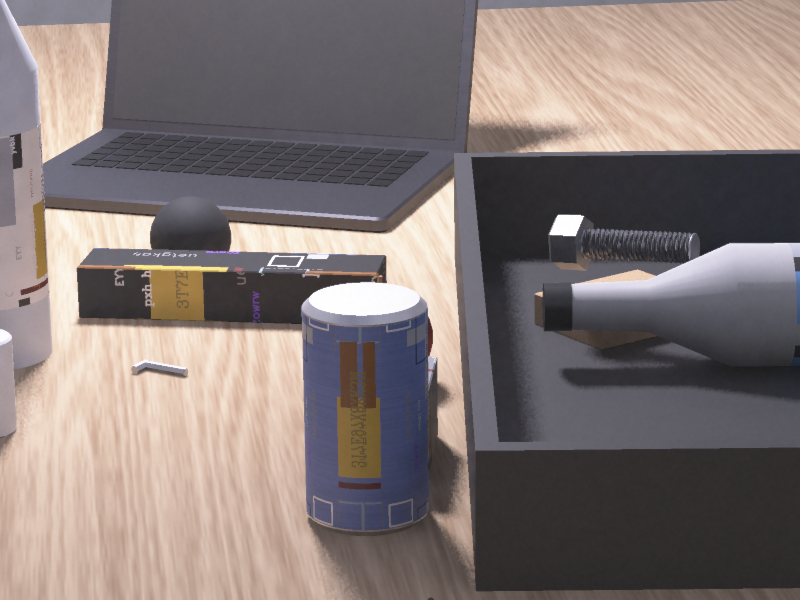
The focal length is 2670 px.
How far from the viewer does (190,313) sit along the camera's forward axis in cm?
176.5

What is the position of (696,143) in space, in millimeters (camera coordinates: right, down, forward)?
(246, -130, 2215)

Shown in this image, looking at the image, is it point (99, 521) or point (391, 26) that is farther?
point (391, 26)

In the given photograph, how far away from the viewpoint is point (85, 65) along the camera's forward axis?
2.535m

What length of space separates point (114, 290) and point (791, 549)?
597 mm

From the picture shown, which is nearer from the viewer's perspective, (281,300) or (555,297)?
(555,297)

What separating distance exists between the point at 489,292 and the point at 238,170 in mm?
354

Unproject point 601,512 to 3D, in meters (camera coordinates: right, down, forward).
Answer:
(0.100, 0.105, 1.323)

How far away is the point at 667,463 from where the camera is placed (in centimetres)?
131.6

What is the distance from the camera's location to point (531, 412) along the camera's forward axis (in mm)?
1580

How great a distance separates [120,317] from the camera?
5.816 feet

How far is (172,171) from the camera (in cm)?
209.7

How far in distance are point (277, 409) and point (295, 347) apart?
0.118 m

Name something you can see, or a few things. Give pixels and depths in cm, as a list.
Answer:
- laptop (276,110): 219.5 cm
- hex key (159,368): 166.5 cm

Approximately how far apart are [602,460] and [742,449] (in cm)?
6.9

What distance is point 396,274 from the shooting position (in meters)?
1.864

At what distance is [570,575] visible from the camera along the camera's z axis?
4.375 feet
